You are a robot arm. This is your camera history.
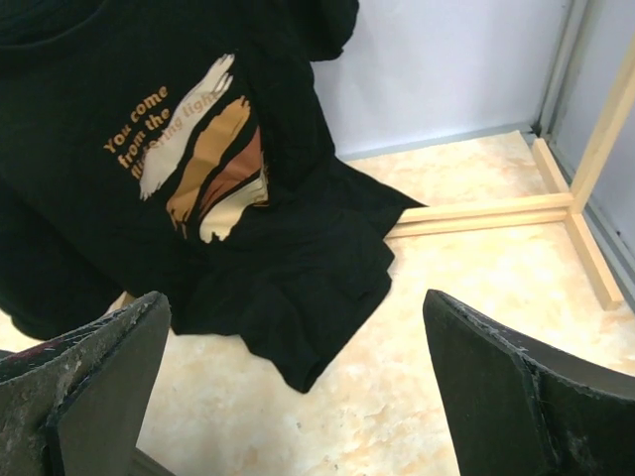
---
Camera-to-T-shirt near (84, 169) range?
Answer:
38.3 centimetres
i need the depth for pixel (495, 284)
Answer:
51.9 centimetres
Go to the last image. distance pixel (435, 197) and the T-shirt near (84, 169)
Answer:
45.0 centimetres
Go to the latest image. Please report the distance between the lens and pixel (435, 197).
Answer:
62.2 centimetres
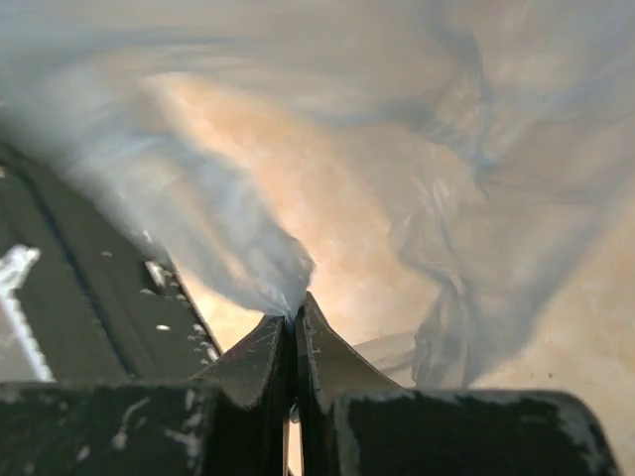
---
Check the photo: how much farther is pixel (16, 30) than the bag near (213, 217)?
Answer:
4.0 centimetres
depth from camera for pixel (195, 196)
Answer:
27.0 centimetres
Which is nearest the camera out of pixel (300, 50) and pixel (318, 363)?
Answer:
pixel (318, 363)
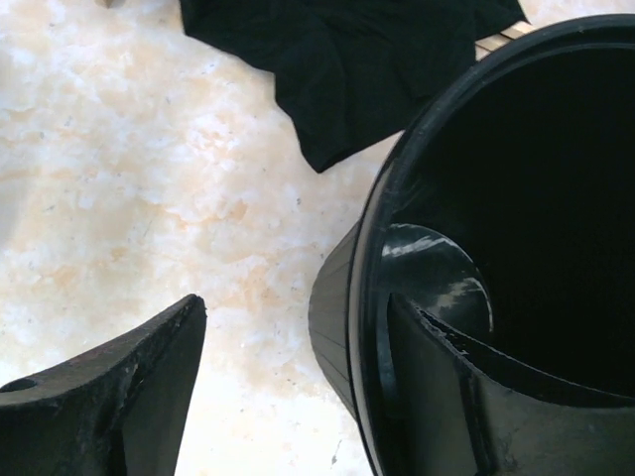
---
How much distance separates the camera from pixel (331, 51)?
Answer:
41.2 centimetres
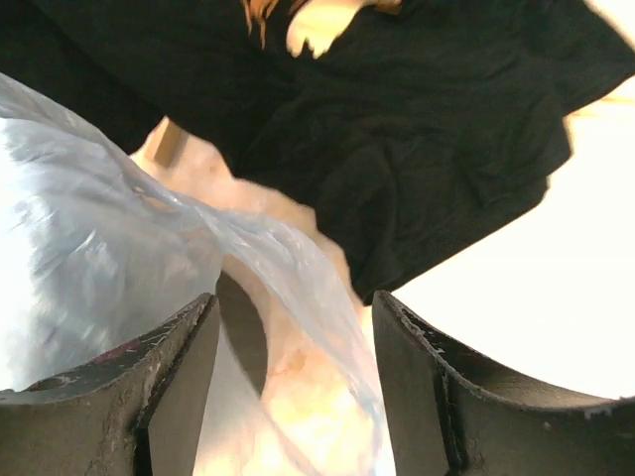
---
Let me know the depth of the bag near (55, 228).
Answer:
11.8 centimetres
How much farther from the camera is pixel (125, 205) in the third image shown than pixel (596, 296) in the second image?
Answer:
16.1 centimetres
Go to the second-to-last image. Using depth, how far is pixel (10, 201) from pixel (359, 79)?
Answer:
34.0 centimetres
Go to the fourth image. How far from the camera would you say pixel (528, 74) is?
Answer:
33.4 centimetres
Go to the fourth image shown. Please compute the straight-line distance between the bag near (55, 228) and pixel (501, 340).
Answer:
32.0 centimetres
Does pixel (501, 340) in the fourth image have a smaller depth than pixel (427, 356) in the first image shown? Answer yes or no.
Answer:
yes
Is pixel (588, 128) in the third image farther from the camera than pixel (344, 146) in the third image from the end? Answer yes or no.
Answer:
no
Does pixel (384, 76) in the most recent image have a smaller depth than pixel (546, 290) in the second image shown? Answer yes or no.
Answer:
no
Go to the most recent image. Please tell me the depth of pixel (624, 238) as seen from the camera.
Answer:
33.8 centimetres
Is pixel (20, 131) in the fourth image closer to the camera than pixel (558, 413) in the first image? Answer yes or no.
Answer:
no
